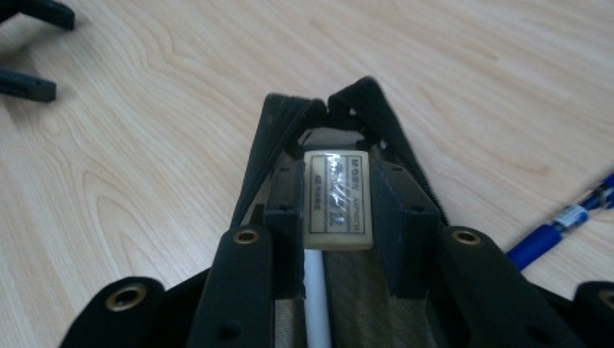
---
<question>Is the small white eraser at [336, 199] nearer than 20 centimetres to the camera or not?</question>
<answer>yes</answer>
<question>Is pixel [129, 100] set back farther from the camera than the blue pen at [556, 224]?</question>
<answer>yes</answer>
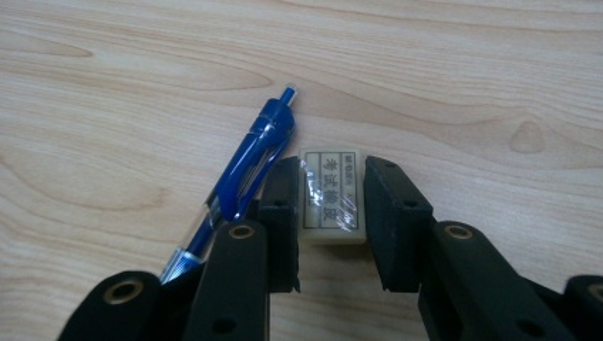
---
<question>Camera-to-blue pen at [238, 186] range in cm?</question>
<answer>Roughly 11.2 centimetres.</answer>
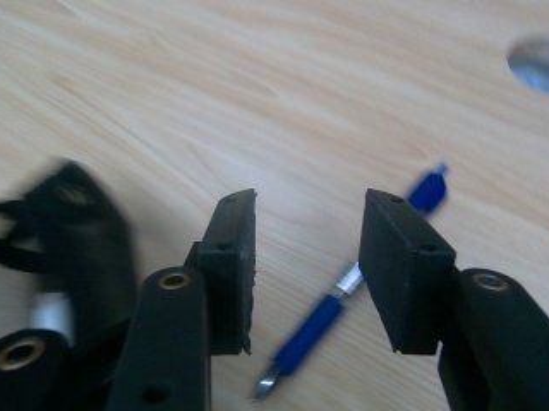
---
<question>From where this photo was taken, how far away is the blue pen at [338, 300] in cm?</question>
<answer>I'd estimate 16.7 centimetres.</answer>
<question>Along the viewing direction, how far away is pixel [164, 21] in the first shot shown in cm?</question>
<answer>I'd say 30.7 centimetres.</answer>
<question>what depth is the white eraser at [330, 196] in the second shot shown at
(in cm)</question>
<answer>8.8 centimetres.</answer>
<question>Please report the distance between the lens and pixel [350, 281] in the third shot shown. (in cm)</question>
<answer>The camera is 17.0 centimetres from pixel [350, 281] in the third shot shown.</answer>
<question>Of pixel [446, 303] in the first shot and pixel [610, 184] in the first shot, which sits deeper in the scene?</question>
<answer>I'd go with pixel [610, 184] in the first shot.</answer>
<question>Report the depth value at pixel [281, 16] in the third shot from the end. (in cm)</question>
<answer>Its depth is about 28.6 centimetres.</answer>
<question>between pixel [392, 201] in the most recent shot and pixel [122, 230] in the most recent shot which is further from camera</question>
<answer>Pixel [122, 230] in the most recent shot, by depth.</answer>
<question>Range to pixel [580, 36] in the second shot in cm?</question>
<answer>Looks like 13.2 centimetres.</answer>
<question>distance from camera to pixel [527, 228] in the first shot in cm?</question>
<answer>Somewhere near 18.0 centimetres.</answer>
